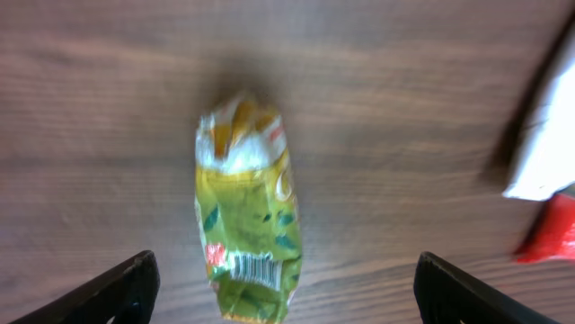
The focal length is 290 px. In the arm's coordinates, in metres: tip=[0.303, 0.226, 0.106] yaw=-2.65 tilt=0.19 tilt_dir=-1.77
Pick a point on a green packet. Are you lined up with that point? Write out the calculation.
Green packet: pixel (246, 202)
Where the gripper would land: (271, 194)
Error right in the image ≈ -0.014 m
Error up in the image ≈ -0.004 m
Image right, in the arm's axes = (cos(yaw), sin(yaw)) = (cos(-2.65), sin(-2.65)) = (-0.882, -0.472)
Image up, in the arm's axes = (-sin(yaw), cos(yaw)) = (0.472, -0.882)
Move = error right · image right + error up · image up = -0.014 · (-0.882, -0.472) + (-0.004) · (0.472, -0.882) = (0.010, 0.010) m
Target = tip + move = (0.303, 0.226) + (0.010, 0.010) = (0.313, 0.236) m
Distance to move = √(0.010² + 0.010²) = 0.014 m
Lined up (within 0.02 m)? 0.014 < 0.02, so yes
